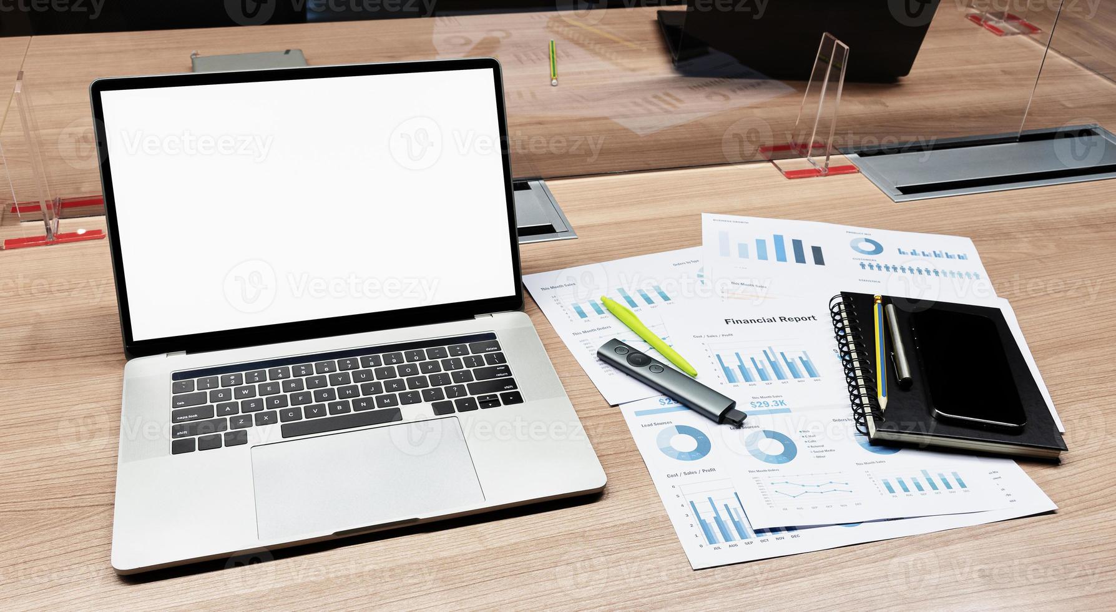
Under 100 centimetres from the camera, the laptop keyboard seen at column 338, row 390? Yes.
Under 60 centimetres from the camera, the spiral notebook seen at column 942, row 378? No.
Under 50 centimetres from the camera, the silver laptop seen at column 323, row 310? No.
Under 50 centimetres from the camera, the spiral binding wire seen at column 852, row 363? No.
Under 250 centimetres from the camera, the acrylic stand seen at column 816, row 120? Yes.
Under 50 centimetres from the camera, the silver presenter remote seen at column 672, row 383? No.
